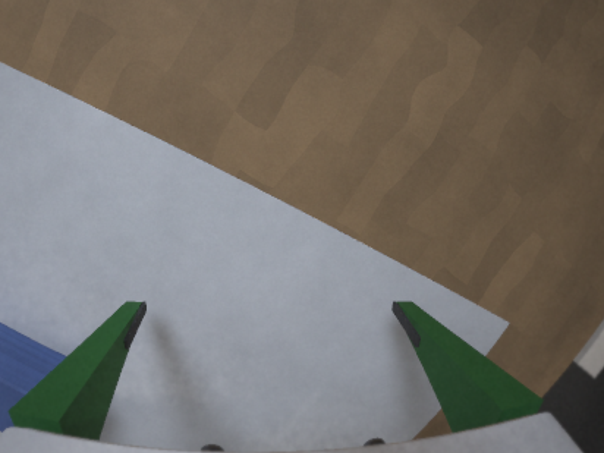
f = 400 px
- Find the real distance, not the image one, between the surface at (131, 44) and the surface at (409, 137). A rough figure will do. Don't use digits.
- one hundred twenty-one millimetres
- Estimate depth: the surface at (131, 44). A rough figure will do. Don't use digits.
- one hundred thirty-six millimetres
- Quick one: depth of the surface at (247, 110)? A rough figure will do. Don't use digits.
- one hundred fifty-one millimetres
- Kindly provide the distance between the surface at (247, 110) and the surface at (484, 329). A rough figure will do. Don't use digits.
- one hundred sixty-nine millimetres
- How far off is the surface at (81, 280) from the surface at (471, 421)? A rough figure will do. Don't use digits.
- one hundred sixty-seven millimetres
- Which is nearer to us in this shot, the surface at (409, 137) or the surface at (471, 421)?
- the surface at (471, 421)
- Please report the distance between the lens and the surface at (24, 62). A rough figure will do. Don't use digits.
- one hundred twenty-nine millimetres
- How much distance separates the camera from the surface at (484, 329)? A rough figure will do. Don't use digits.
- two hundred two millimetres
